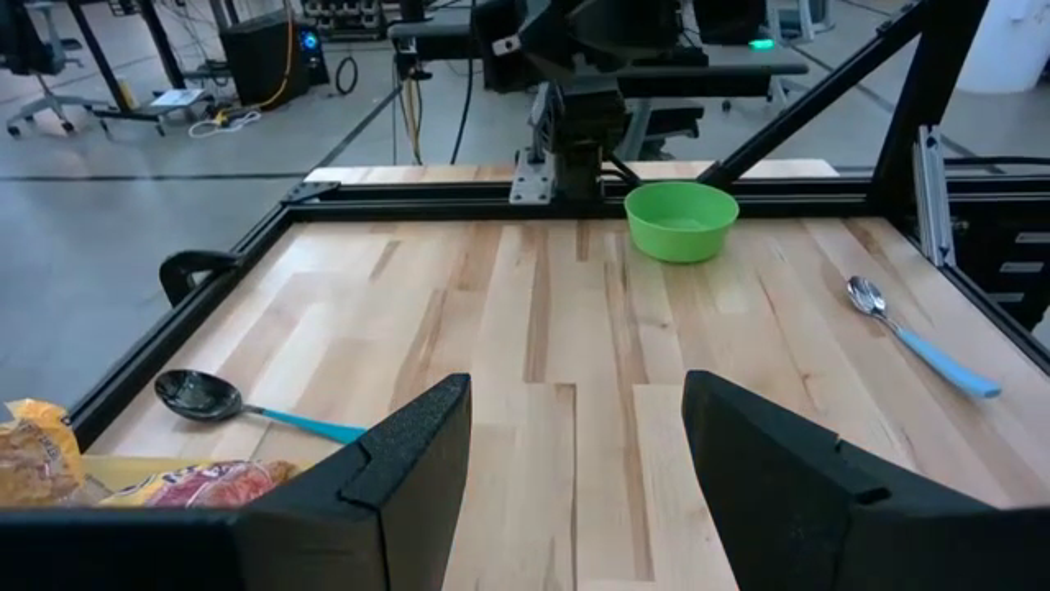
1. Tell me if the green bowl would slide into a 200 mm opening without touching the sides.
yes
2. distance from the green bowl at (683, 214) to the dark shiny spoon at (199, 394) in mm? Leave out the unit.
509
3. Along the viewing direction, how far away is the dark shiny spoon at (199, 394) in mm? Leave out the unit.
404
